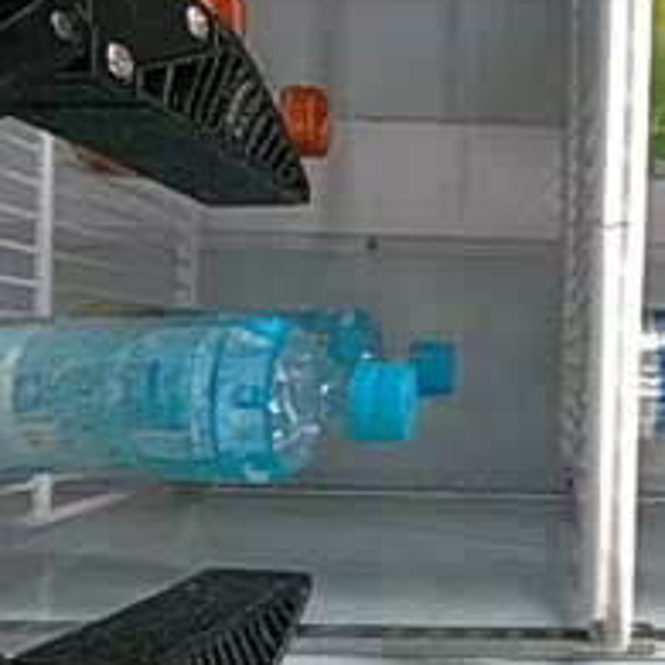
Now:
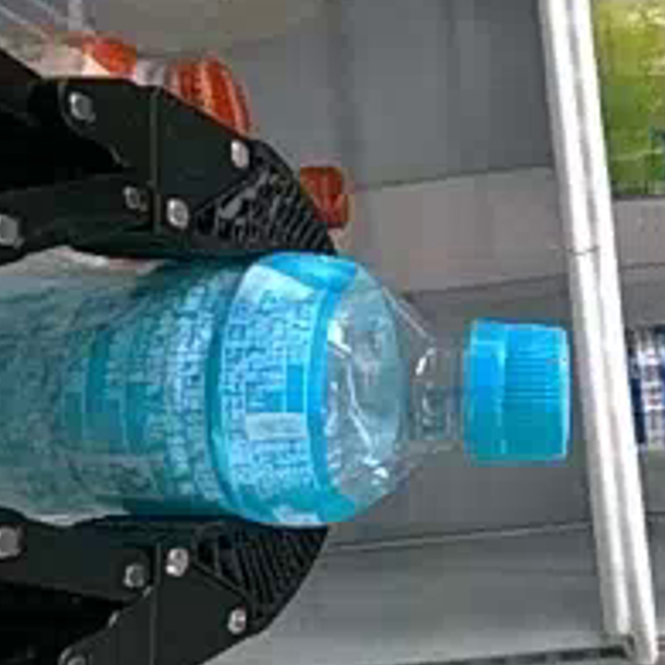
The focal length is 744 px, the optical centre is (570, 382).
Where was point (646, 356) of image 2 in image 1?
[647, 339]
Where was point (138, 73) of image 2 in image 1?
out of view
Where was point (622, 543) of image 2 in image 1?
[610, 527]
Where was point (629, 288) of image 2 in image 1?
hidden
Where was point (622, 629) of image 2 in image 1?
[598, 614]
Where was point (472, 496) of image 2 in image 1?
[416, 453]
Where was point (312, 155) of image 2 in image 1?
[289, 73]
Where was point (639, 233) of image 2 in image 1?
hidden
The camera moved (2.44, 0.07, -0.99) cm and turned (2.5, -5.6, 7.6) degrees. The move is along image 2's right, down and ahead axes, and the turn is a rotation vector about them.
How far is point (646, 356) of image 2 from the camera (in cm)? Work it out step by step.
Match in image 1: (647, 339)
Lens distortion: small
With the camera's turn undone = (647, 339) rotated by (-2.5, 5.6, -7.6) degrees = (717, 356)
Shift in x = 717 − 646 = 71 px
Pixels from centre = 717 − 570 = 147 px
Depth = (focal length × move right − pixels from centre × move ahead) ÷ shift = (744 × 2.44 − 147 × (-0.99)) ÷ 71 = (1815.36 − (-145.53)) ÷ 71 = 1960.89 ÷ 71 = 27.6 cm
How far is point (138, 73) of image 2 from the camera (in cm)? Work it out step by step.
Match in image 1: out of view, so can't triangulate
Depth by eye ≈ 29.7 cm
